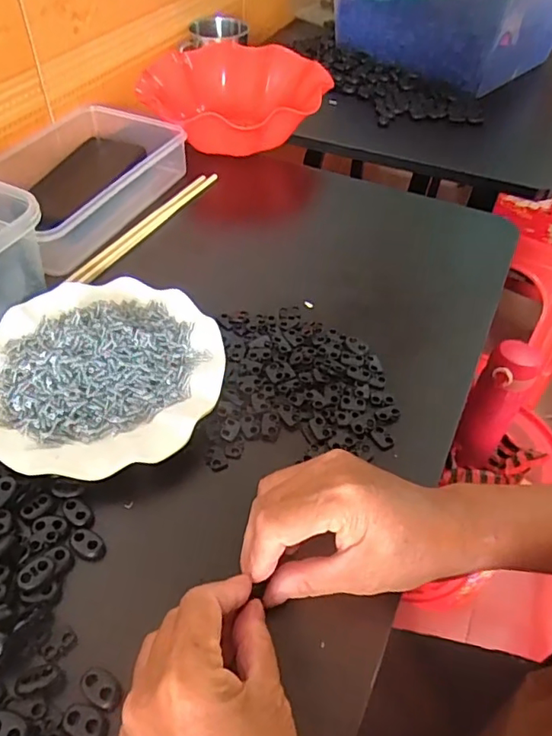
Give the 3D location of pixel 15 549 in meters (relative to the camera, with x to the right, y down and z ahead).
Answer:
(-0.152, 0.105, 0.310)

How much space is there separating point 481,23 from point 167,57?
407 millimetres

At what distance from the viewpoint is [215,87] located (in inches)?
28.42

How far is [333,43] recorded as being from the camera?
0.89 meters

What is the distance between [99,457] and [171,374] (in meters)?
0.08

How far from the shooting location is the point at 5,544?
30.8 cm

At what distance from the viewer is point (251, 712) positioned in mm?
226

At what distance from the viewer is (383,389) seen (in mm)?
418

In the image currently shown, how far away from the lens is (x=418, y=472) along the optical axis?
1.213 feet

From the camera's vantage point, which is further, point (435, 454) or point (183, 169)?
point (183, 169)

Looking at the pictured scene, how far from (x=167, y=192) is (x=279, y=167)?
0.14 metres

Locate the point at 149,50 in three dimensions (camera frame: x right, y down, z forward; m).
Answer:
(-0.165, -0.415, 0.702)

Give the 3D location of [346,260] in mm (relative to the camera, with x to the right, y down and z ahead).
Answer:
(69, -107, 548)

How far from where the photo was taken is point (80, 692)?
0.27 m

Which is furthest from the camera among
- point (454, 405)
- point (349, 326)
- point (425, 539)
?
point (349, 326)

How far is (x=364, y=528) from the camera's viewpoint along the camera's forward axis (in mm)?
279

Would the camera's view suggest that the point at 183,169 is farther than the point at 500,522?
Yes

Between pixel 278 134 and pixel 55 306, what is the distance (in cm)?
33.8

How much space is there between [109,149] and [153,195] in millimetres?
108

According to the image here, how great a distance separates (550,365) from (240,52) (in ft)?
3.30

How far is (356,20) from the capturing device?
0.84 m

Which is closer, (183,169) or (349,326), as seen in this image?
(349,326)

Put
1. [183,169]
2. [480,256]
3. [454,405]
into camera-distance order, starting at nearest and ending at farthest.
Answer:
1. [454,405]
2. [480,256]
3. [183,169]
